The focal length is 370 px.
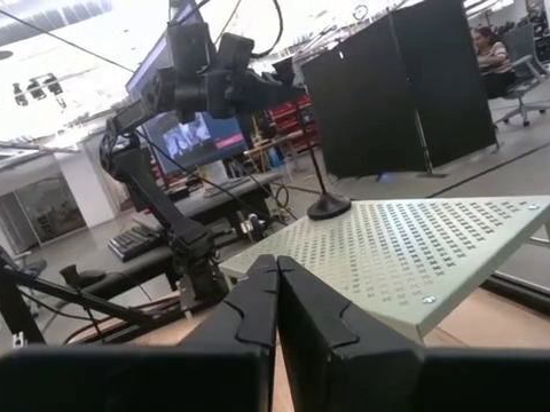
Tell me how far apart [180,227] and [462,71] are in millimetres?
3980

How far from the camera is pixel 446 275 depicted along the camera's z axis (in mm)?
311

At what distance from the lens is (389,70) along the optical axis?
152.97 inches

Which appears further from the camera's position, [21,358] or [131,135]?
[131,135]

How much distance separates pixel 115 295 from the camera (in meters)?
1.036

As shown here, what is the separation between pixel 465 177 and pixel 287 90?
3.580 meters

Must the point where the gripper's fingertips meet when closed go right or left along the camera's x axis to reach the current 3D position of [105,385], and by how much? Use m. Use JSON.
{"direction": "left", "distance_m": 0.016}

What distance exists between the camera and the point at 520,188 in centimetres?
304.4

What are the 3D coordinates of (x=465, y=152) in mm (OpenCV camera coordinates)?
(1976, -557, 4060)

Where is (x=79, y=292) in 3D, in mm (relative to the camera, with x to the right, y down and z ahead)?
(-402, 178, 727)

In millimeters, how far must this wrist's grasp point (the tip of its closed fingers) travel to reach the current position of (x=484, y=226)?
327

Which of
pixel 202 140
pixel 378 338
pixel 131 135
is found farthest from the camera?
pixel 202 140

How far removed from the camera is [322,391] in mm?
65

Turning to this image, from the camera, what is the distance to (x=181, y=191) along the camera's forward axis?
145.9 centimetres

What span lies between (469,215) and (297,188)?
16.551 feet

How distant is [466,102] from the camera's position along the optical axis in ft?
12.939

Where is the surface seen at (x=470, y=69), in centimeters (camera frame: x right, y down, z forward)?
(194.1, -137.2, 389.3)

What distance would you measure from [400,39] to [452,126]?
102.5 cm

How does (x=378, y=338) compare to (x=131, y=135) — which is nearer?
(x=378, y=338)

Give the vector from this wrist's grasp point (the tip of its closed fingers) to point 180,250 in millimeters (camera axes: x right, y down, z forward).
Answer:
(-197, 72, 642)

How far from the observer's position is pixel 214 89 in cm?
49.1

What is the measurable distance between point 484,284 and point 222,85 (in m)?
0.450

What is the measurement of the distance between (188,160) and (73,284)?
0.613m

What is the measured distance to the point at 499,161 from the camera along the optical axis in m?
3.758

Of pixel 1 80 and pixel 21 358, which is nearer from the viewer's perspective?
pixel 21 358

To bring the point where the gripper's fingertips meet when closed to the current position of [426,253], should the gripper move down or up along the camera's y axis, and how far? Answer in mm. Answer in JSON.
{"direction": "down", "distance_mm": 25}

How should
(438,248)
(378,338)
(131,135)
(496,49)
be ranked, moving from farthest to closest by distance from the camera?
(496,49) → (131,135) → (438,248) → (378,338)
